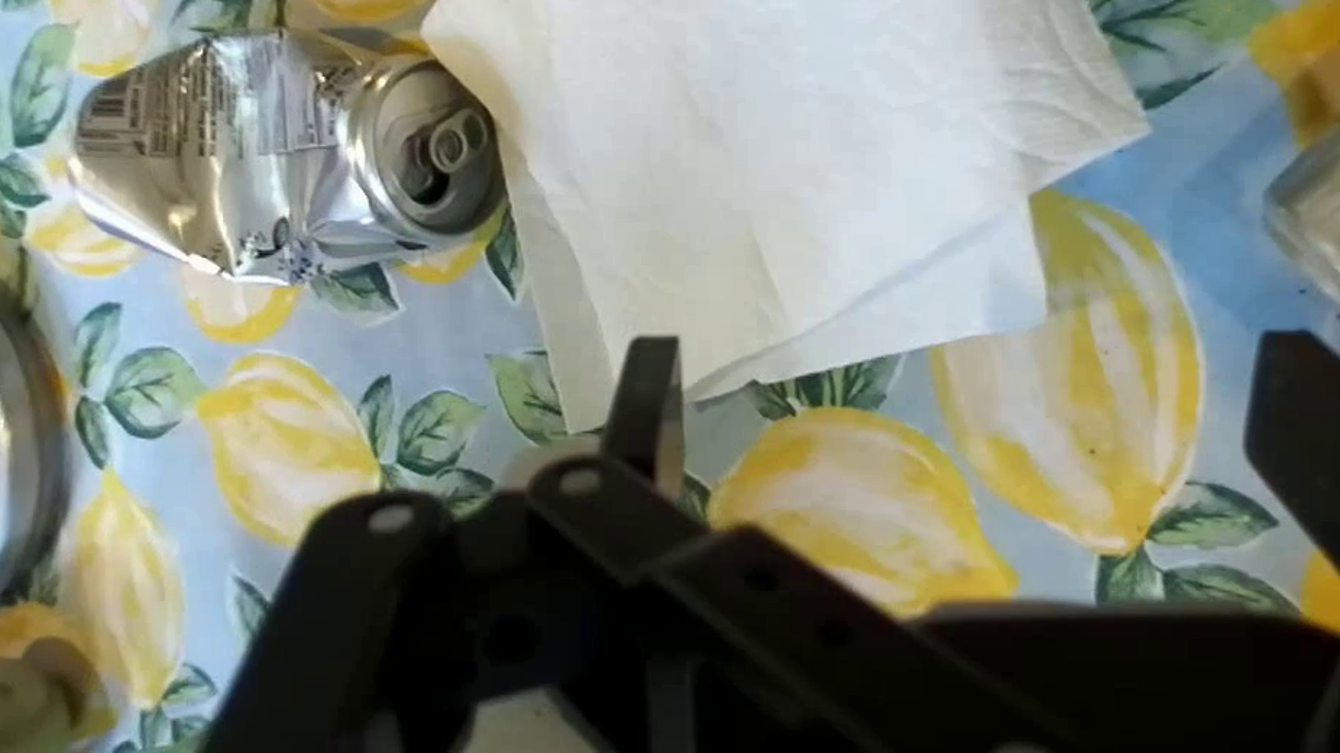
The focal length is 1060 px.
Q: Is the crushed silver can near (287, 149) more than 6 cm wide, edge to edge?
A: Yes
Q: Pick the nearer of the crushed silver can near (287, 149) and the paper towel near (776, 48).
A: The paper towel
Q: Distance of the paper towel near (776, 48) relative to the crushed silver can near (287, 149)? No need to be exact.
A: ~18 cm
